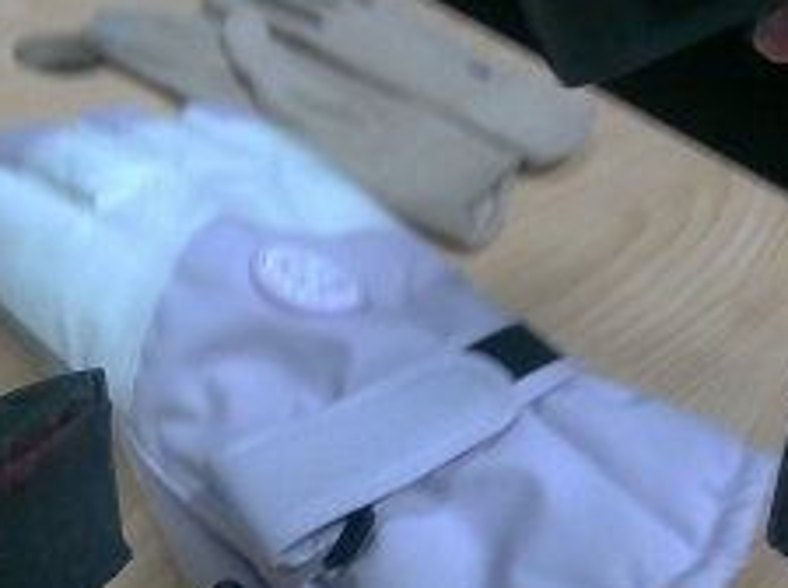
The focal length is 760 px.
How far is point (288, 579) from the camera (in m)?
0.149
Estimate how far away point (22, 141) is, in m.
0.232
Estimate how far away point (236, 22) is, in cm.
39.9
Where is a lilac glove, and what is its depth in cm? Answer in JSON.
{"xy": [460, 519], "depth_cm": 15.1}
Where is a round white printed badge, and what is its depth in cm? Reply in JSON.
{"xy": [306, 281], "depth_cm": 18.3}
